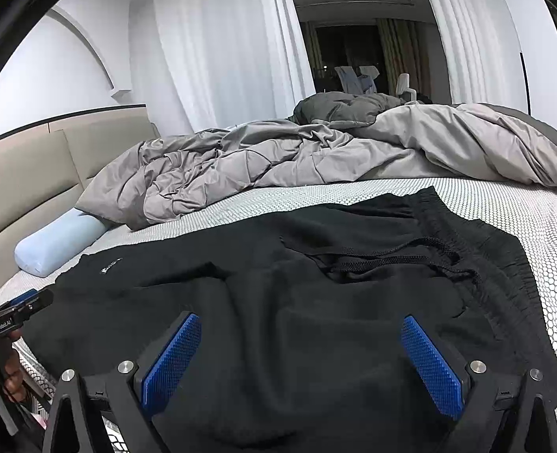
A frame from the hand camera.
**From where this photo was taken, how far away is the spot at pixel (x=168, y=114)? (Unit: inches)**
It's about 75.6 in away.

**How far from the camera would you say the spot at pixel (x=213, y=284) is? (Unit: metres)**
Roughly 0.260 m from the viewpoint.

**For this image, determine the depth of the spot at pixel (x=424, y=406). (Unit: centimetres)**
9.4 cm, roughly.

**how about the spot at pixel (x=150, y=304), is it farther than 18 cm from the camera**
Yes

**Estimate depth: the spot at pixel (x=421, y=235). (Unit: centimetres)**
Somewhere near 27.4 cm.

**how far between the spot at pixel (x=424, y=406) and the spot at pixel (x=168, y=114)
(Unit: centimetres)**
Estimated: 241.2 cm.

